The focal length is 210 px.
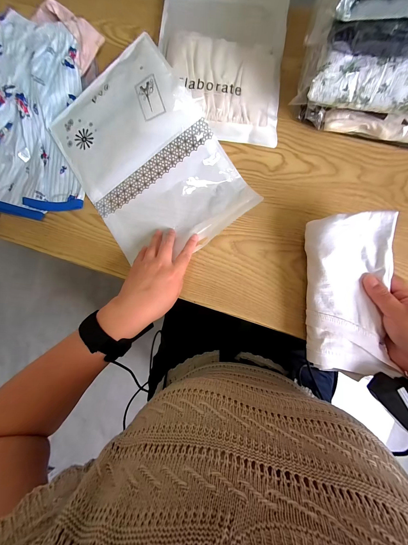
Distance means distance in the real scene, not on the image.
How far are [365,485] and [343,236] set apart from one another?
0.245 meters

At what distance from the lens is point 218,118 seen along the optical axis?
35.1 centimetres

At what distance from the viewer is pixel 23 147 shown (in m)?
0.407

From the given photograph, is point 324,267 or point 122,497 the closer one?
point 122,497

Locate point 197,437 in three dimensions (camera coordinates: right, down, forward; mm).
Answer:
(-6, 136, 177)

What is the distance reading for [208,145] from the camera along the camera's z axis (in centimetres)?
35.9

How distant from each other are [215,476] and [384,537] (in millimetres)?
109

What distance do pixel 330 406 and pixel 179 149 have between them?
1.342 ft

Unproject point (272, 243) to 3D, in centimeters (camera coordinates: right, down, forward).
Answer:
(11.1, -4.7, 34.6)

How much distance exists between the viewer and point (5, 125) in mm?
404

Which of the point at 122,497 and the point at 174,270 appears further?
the point at 174,270

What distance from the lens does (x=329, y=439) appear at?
18.6 cm

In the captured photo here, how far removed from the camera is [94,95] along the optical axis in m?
0.375

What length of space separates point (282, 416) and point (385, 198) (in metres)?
0.356

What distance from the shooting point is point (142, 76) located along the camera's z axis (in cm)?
35.3

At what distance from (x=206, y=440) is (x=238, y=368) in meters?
0.185

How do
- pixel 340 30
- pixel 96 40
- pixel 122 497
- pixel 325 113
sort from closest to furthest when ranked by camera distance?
pixel 122 497 → pixel 340 30 → pixel 325 113 → pixel 96 40

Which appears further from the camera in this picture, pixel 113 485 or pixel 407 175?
pixel 407 175

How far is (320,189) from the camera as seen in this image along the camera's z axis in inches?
13.83

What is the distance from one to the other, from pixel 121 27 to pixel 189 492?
75.4 centimetres

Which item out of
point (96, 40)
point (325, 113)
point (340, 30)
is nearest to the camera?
point (340, 30)

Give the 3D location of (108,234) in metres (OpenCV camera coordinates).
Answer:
(-0.170, -0.068, 0.380)

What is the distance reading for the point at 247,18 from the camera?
1.328 feet
